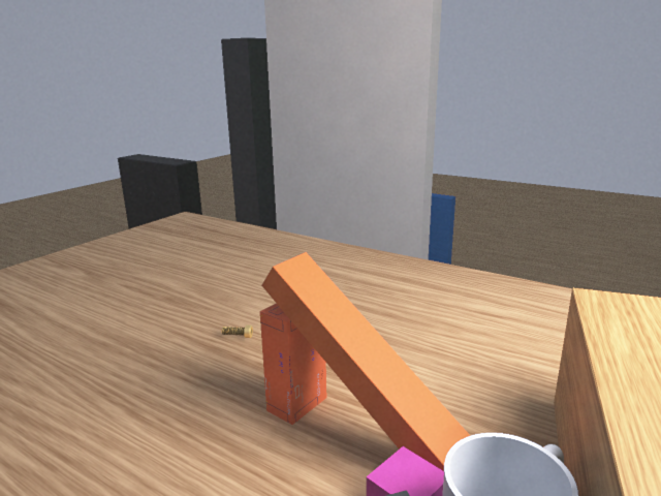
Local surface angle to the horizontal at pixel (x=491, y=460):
90 deg
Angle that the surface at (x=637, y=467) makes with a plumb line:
90 deg
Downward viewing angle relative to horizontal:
20 deg
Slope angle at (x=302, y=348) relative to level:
90 deg
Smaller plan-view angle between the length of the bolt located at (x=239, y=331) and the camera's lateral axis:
6 deg
